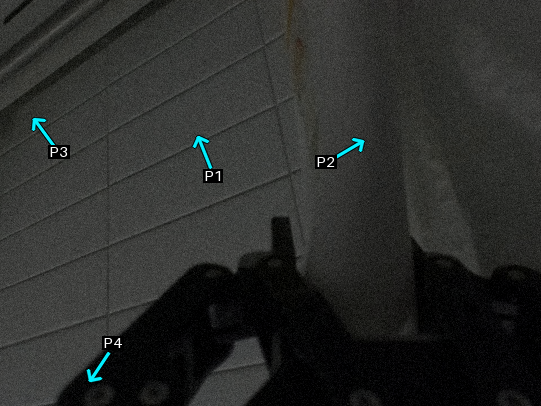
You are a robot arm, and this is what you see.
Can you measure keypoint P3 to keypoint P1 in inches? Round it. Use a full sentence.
Measured point to point, keypoint P3 and keypoint P1 are 14 inches apart.
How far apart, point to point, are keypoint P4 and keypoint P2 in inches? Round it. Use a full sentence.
Between keypoint P4 and keypoint P2, the distance is 4 inches.
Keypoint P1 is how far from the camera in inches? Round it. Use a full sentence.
The depth of keypoint P1 is 17 inches.
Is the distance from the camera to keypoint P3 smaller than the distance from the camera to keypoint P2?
No
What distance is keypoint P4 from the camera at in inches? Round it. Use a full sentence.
The range from the camera to keypoint P4 is 3 inches.
